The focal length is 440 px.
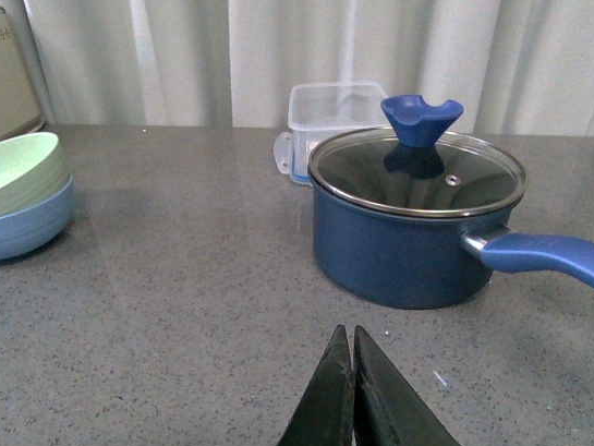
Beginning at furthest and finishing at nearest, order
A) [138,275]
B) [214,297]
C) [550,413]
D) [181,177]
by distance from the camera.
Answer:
[181,177], [138,275], [214,297], [550,413]

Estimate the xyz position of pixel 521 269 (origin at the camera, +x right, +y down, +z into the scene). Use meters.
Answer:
(0.135, 0.028, 0.256)

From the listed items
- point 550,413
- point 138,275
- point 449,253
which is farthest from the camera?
point 138,275

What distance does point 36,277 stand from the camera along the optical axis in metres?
0.366

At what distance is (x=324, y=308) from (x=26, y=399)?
0.664 ft

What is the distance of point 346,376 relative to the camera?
7.9cm

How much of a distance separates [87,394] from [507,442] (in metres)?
0.247

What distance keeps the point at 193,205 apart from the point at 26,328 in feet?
0.693

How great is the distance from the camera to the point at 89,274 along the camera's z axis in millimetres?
370

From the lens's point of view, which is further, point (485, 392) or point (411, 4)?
point (411, 4)

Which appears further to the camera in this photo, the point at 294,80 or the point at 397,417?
the point at 294,80

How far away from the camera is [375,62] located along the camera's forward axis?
0.656 m

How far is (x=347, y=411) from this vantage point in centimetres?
7.1

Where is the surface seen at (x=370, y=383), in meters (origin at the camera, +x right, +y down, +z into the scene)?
(0.013, 0.029, 0.078)

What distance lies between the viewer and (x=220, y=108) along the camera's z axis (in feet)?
2.401

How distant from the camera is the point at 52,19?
25.38 inches

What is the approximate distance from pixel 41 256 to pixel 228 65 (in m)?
0.422

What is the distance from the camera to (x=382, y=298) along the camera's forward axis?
325mm

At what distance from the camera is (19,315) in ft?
1.070

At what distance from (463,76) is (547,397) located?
0.511 m

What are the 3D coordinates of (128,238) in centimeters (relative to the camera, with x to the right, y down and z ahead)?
(-16.4, 1.5, 42.2)

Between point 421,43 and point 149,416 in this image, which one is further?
point 421,43

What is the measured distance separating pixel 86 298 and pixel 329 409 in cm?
32.4
